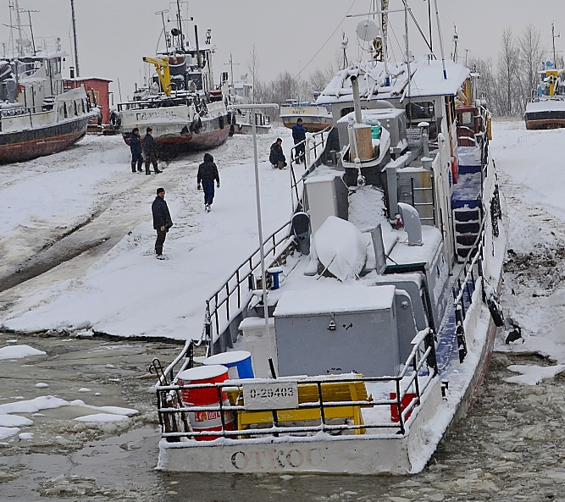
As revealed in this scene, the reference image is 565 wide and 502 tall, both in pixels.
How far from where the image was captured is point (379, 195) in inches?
563

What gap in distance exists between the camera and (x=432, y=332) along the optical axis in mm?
11495

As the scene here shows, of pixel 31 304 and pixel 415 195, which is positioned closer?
pixel 415 195

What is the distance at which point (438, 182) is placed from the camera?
1457cm

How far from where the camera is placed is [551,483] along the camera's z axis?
9.77 metres

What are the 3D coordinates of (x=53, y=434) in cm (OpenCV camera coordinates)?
(-281, 226, 1237)

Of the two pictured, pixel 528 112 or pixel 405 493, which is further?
pixel 528 112

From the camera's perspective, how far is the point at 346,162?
14.6 meters

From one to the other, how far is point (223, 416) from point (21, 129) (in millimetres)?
26056

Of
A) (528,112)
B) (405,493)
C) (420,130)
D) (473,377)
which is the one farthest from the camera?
(528,112)

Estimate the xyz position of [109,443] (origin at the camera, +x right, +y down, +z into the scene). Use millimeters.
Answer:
(-2073, 2307, 12064)

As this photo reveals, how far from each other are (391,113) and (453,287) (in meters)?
3.00

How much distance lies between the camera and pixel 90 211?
26.5 metres

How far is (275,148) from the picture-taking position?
30257 mm

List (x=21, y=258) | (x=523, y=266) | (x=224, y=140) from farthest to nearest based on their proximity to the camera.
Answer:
(x=224, y=140) > (x=21, y=258) > (x=523, y=266)

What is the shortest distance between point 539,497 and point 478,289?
5787 mm

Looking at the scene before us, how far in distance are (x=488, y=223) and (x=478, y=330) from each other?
413cm

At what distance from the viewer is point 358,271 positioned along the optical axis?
41.9 ft

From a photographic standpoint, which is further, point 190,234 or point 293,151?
point 190,234

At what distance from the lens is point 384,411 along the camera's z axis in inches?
440

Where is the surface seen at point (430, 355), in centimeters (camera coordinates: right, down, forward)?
(174, 123, 1153)

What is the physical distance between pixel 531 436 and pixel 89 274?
12.2 meters

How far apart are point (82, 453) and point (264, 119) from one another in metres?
38.3
